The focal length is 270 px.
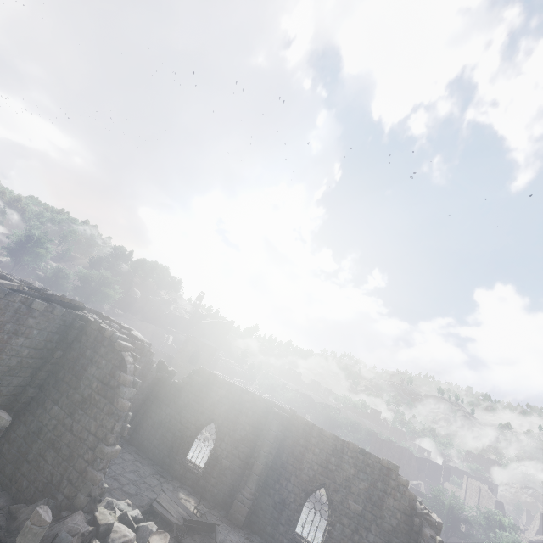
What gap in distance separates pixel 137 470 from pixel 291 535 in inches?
395

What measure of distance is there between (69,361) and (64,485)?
4.98 meters

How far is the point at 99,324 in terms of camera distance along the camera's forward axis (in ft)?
44.6

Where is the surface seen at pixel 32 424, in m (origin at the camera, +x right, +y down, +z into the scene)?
(-10.38, 6.65, 11.80)

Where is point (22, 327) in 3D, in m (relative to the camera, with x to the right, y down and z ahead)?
(-10.59, 2.36, 11.55)

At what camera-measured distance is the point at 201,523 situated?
541 inches

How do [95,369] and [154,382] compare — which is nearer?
[95,369]

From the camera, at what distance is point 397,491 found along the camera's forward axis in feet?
52.4

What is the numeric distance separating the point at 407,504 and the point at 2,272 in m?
28.2

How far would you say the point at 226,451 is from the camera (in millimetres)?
18453

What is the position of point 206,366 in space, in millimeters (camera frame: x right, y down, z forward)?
(-11288, 16453, 47219)

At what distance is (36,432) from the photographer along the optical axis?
11.6 meters

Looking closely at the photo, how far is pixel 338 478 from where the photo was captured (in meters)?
16.7

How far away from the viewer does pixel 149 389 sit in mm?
20703

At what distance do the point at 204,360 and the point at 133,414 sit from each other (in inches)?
1099

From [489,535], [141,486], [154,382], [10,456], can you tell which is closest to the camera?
[10,456]

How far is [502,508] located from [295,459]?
233 feet

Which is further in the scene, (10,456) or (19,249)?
(19,249)

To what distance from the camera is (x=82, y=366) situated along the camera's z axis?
1270cm

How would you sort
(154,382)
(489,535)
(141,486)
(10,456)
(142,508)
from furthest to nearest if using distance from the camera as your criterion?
(489,535) > (154,382) > (141,486) > (142,508) > (10,456)

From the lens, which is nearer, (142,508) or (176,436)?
(142,508)

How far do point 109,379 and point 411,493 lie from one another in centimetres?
1784

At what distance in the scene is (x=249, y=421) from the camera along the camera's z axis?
19.0 meters
